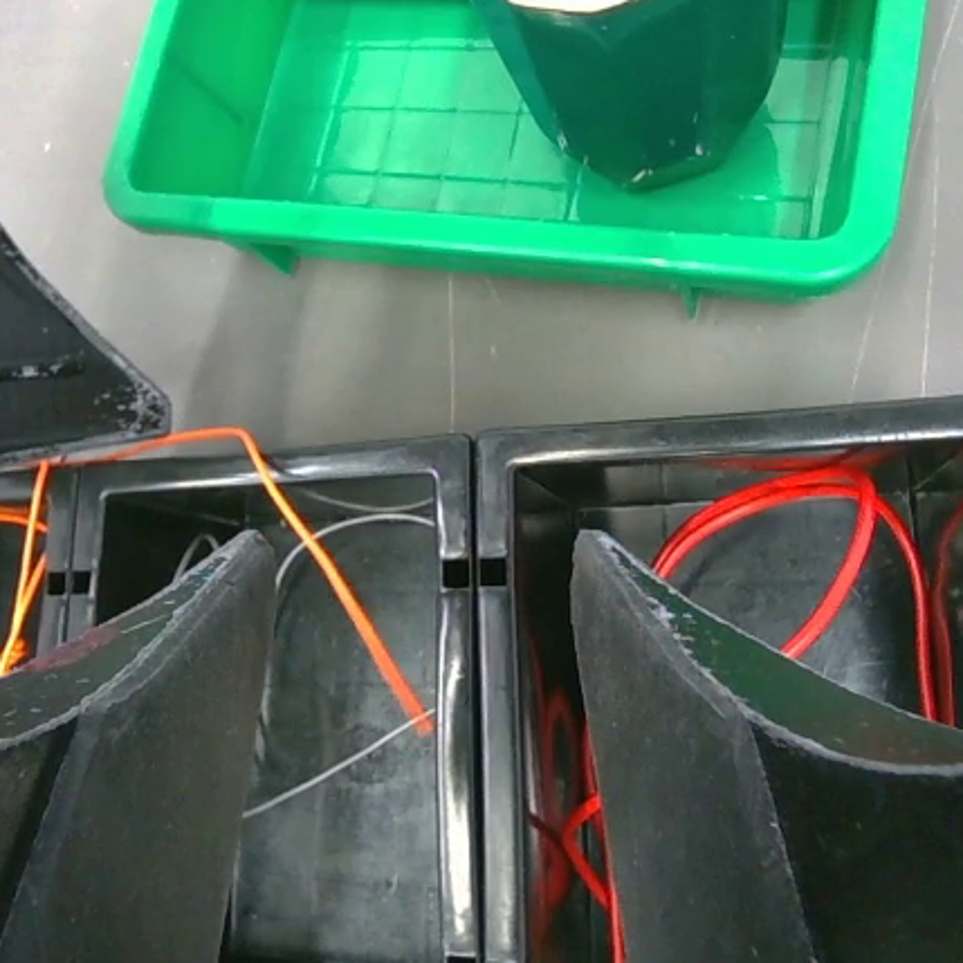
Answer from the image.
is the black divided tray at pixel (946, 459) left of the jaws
no

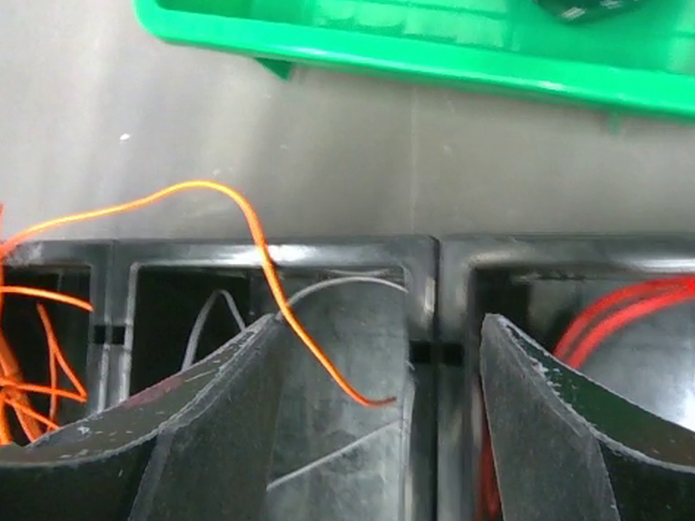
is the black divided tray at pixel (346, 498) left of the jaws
yes

